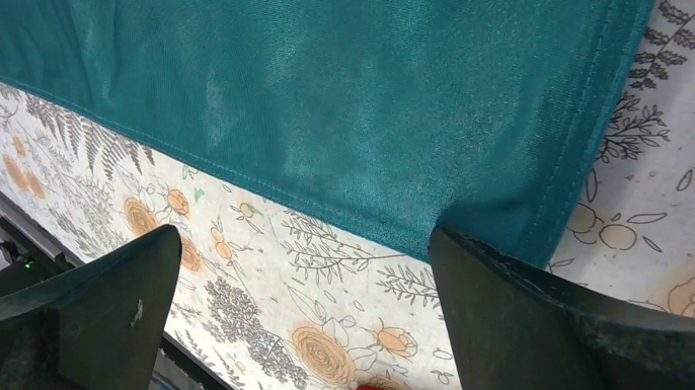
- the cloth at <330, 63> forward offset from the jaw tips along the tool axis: 4.3cm
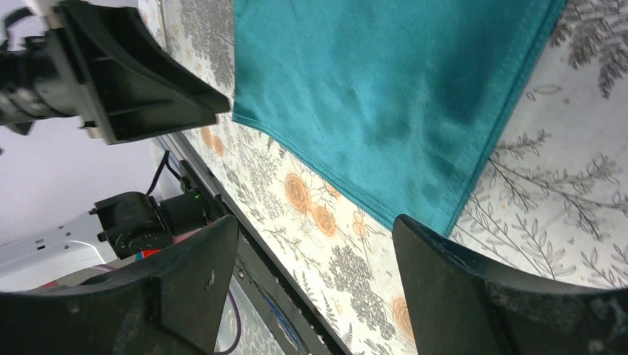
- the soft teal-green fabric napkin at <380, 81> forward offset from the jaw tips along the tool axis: 8.4cm
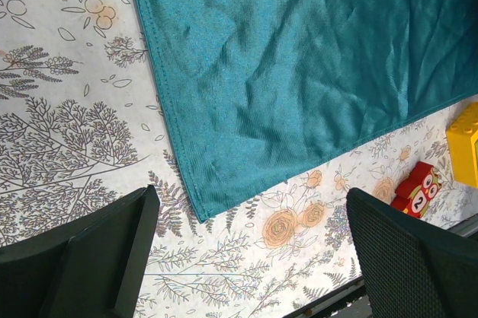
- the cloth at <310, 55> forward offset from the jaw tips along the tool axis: 15.3cm
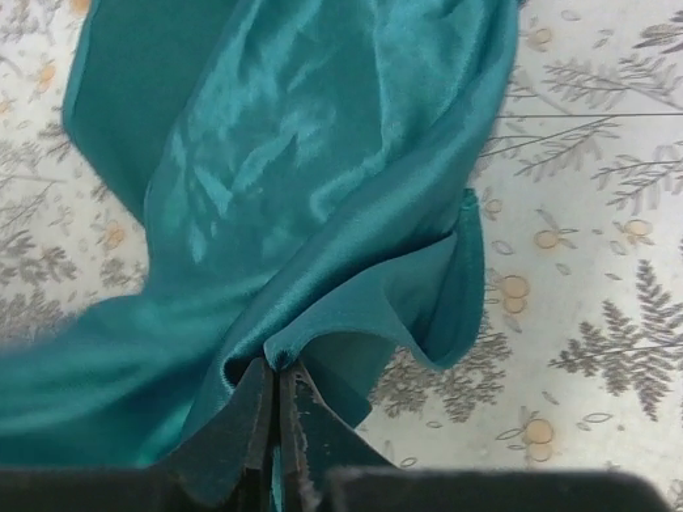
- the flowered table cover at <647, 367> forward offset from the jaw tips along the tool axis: 3.7cm
